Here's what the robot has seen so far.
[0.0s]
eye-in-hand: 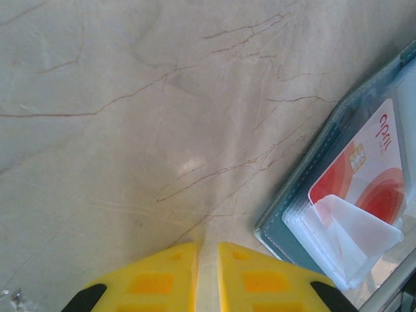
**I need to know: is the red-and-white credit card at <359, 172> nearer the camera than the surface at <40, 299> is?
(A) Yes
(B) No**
B

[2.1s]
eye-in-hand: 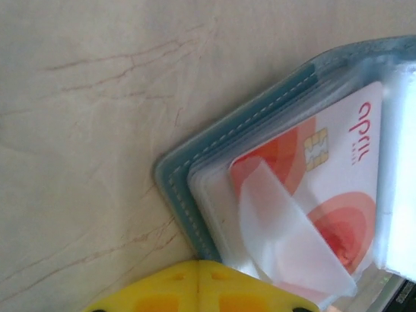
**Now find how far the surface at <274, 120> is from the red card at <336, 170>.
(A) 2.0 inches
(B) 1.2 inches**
B

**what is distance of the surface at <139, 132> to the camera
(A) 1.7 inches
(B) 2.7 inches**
B

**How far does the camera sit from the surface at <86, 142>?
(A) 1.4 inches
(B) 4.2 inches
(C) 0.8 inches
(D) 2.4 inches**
D

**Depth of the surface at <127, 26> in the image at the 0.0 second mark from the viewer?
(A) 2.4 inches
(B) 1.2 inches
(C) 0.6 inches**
A

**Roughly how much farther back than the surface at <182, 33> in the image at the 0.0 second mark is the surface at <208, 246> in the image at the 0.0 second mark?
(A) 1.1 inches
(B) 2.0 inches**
A

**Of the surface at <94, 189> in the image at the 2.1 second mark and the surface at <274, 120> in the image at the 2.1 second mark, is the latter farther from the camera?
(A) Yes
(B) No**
A

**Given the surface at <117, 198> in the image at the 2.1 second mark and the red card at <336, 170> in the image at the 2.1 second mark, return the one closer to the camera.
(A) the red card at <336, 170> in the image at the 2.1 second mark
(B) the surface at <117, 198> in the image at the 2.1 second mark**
B

